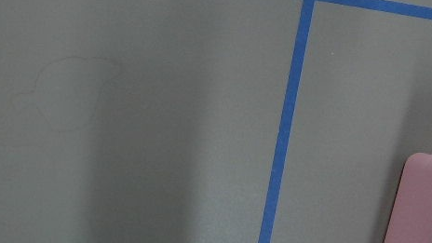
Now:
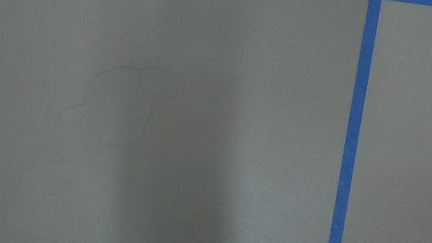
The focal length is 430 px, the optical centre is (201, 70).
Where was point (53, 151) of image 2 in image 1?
[3, 135]
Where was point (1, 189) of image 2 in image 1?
out of view
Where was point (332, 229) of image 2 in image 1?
[265, 213]
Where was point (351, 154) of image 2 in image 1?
[284, 142]
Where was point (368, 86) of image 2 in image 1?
[300, 79]
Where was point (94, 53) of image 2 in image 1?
[46, 43]
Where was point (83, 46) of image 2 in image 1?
[36, 35]
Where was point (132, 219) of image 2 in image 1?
[77, 202]
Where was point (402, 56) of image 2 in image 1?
[332, 53]
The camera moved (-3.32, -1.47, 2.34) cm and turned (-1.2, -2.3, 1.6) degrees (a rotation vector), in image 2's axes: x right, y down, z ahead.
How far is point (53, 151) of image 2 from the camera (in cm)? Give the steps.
Match in image 1: (3, 135)
Lens distortion: small
Corrected for the turn = (3, 135) rotated by (1.2, 2.3, -1.6) degrees = (26, 130)
Shift in x = 26 − 53 = -27 px
Pixels from centre = 26 − 201 = -175 px
Depth = (focal length × move right − pixels from centre × move ahead) / shift = (430 × (-3.32) − (-175) × 2.34) / (-27) = (-1427.6 − (-409.5)) / (-27) = -1018.1 / (-27) = 37.7 cm
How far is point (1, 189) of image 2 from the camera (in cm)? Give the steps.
Match in image 1: out of view, so can't triangulate
Estimated depth ≈ 38.2 cm
